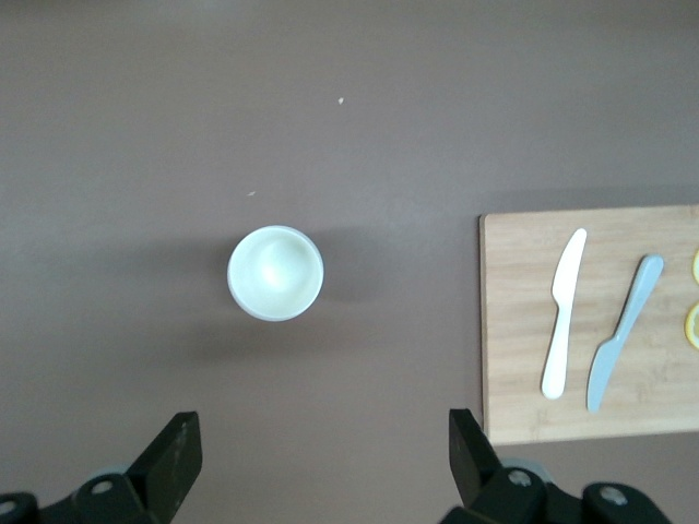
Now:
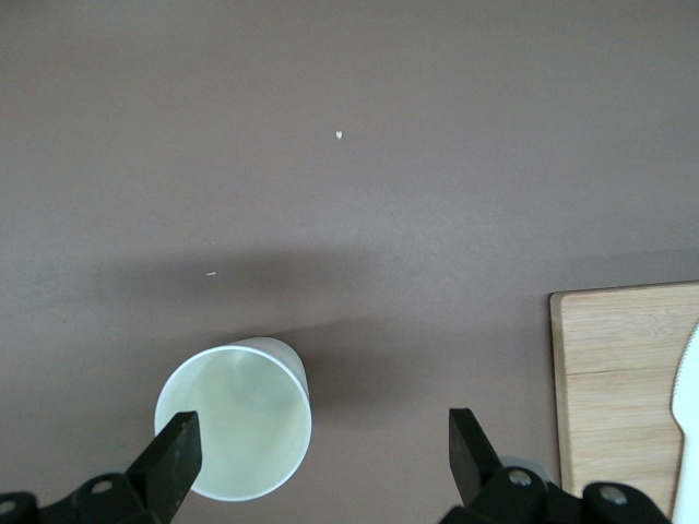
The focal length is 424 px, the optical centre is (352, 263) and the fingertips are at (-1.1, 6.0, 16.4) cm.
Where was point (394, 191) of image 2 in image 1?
[378, 141]
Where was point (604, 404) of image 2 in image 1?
[509, 287]
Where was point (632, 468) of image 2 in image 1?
[526, 330]
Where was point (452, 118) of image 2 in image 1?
[419, 92]
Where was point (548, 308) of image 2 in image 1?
[478, 224]
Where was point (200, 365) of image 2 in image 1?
[253, 241]
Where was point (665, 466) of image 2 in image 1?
[546, 328]
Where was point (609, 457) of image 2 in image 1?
[511, 322]
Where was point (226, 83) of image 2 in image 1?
[262, 61]
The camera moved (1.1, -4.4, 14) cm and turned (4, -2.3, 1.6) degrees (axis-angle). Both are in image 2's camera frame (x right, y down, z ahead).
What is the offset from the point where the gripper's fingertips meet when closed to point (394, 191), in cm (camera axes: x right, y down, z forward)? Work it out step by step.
Match in image 1: (378, 141)
Lens distortion: small
Corrected for the turn = (378, 141) rotated by (-4, 2.3, -1.6) degrees = (392, 171)
Disparity in y = 171 - 191 = -20 px
Pixels from centre = 171 - 263 = -92 px
Depth = (focal length × move down - pixels from centre × move ahead) / disparity = (424 × (-4.4) - (-92) × 14) / (-20) = (-1865.6 - (-1288)) / (-20) = -577.6 / (-20) = 28.9 cm
Right of the camera = (x - centre x) × depth / focal length = (394 - 352) × 28.9 / 424 = 2.9 cm
Down from the camera = (y - centre y) × depth / focal length = (191 - 263) × 28.9 / 424 = -4.9 cm
From the fingertips = (right, down, depth) - fingertips = (2.9, -4.9, 28.9) - (-1.1, 6.0, 16.4) = (4.0, -10.9, 12.5) cm
Between the fingers? no
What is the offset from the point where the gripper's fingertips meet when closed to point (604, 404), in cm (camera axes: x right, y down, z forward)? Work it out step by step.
Match in image 1: (509, 287)
Lens distortion: small
Corrected for the turn = (509, 287) rotated by (-4, 2.3, -1.6) degrees = (531, 313)
Disparity in y = 313 - 404 = -91 px
Pixels from centre = 313 - 263 = 50 px
Depth = (focal length × move down - pixels from centre × move ahead) / disparity = (424 × (-4.4) - 50 × 14) / (-91) = (-1865.6 - 700) / (-91) = -2565.6 / (-91) = 28.2 cm
Right of the camera ≈ 17.0 cm
Down from the camera ≈ 9.5 cm
From the fingertips = (right, down, depth) - fingertips = (17.0, 9.5, 28.2) - (-1.1, 6.0, 16.4) = (18.1, 3.5, 11.8) cm
Between the fingers? no
